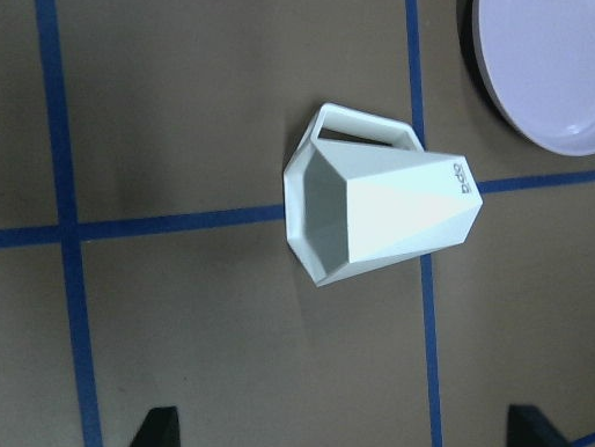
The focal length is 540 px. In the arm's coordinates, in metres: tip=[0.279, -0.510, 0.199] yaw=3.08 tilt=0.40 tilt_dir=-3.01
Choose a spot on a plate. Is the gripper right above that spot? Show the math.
Plate: at (567, 21)
Going straight down, the gripper lands at: (206, 299)
Gap right in the picture ≈ 0.305 m
Gap up in the picture ≈ 0.205 m
Picture right, in the arm's axes = (cos(yaw), sin(yaw)) = (cos(3.08), sin(3.08)) = (-0.998, 0.062)
Picture up, in the arm's axes = (-sin(yaw), cos(yaw)) = (-0.062, -0.998)
Move = gap right · picture right + gap up · picture up = 0.305 · (-0.998, 0.062) + 0.205 · (-0.062, -0.998) = (-0.317, -0.186) m
Target = tip + move = (0.279, -0.510) + (-0.317, -0.186) = (-0.038, -0.696) m
Distance to move = √((-0.317)² + (-0.186)²) = 0.368 m
Lined up (within 0.02 m)? 0.368 ≥ 0.02, so no
